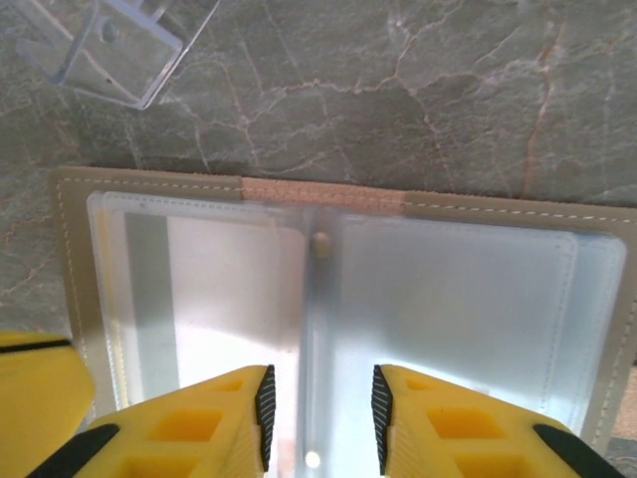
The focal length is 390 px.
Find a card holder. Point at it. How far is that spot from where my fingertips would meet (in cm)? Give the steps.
Where the fingertips would meet: at (324, 382), depth ≈ 9.3 cm
Card holder: at (321, 293), depth ≈ 10.6 cm
Forward = object depth − fingertip depth = 10.6 − 9.3 = 1.3 cm
Right of the fingertips ≈ -0.1 cm
Down from the fingertips ≈ -2.0 cm
Total distance = √(forward² + right² + down²) = √(1.3² + (-0.1)² + (-2.0)²) = 2.4 cm
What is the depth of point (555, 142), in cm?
8.8
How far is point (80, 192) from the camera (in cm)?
11.9
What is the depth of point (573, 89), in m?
0.085
